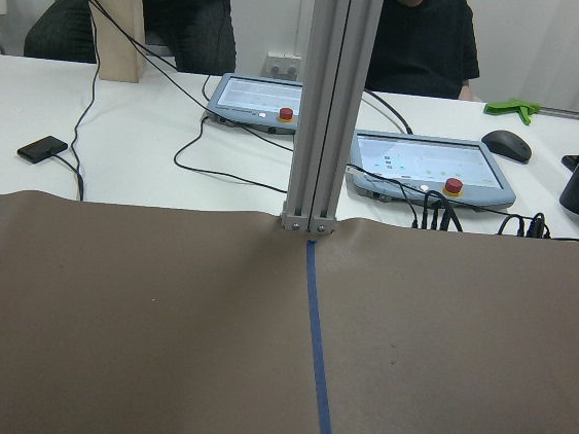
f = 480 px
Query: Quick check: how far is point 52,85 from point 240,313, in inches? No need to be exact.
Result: Estimated: 33 inches.
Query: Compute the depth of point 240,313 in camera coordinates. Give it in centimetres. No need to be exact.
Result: Close to 50 centimetres.
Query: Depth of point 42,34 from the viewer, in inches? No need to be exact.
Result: The depth is 48 inches.
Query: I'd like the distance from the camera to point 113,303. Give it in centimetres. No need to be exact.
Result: Roughly 49 centimetres.
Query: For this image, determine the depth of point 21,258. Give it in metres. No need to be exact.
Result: About 0.52 metres from the camera.
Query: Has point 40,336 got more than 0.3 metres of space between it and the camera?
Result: Yep.
